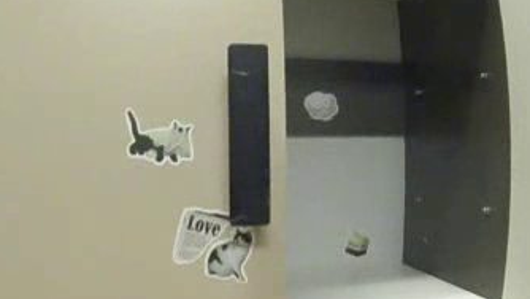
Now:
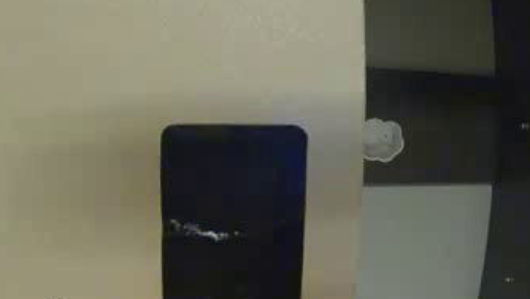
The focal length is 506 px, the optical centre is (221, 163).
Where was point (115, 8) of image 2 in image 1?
[199, 16]
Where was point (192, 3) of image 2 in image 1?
[228, 15]
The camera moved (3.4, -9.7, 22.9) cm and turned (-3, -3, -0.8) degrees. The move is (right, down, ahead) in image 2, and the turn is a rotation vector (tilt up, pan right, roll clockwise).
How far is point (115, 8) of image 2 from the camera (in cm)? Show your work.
Same point in image 1: (199, 16)
Lens distortion: too large to triangulate
Depth by eye ≈ 13.4 cm
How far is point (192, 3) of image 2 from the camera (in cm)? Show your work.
Same point in image 1: (228, 15)
Lens distortion: too large to triangulate
Depth by eye ≈ 13.4 cm
